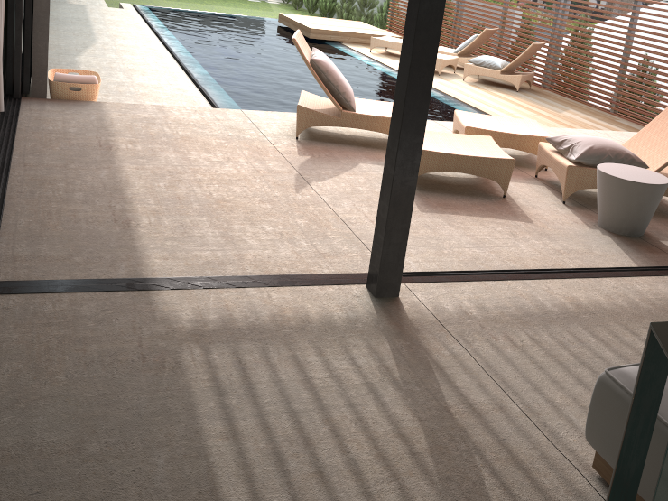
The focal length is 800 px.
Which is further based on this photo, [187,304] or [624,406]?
[187,304]

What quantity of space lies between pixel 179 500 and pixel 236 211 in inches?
100

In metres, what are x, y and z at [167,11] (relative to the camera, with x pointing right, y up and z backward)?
(-3.67, 5.25, -17.24)

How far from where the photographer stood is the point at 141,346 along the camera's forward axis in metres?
3.14

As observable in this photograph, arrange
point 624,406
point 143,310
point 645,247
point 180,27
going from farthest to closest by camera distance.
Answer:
point 180,27 → point 645,247 → point 143,310 → point 624,406

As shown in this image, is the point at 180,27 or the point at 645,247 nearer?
the point at 645,247

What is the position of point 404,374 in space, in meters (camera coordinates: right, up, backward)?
(0.28, -0.48, -3.18)

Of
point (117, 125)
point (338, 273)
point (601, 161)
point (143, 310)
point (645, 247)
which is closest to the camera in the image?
point (143, 310)

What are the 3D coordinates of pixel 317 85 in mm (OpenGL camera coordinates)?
(-234, 2282, -10886)

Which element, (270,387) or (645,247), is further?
(645,247)

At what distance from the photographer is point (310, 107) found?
6.54 m

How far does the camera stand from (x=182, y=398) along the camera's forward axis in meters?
2.84

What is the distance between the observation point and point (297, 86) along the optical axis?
10613 millimetres

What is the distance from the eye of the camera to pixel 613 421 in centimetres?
254

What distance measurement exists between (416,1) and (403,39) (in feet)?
0.62

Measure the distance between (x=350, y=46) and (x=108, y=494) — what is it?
1400cm

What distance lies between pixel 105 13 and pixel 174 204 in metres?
12.1

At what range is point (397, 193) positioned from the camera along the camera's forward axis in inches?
143

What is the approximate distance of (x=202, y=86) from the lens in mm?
9777

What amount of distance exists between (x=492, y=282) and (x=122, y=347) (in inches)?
76.0

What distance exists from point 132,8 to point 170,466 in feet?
52.1

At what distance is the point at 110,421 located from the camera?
8.78ft

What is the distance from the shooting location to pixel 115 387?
2.86 meters
